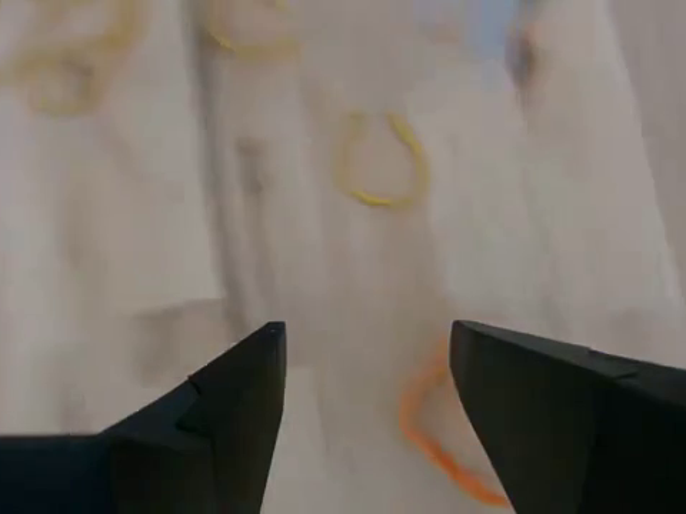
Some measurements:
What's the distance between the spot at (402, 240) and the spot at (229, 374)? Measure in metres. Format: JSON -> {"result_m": 0.122}
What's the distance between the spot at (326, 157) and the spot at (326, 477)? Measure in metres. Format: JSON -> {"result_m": 0.128}
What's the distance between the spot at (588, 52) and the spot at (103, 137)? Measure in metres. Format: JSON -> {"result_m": 0.209}
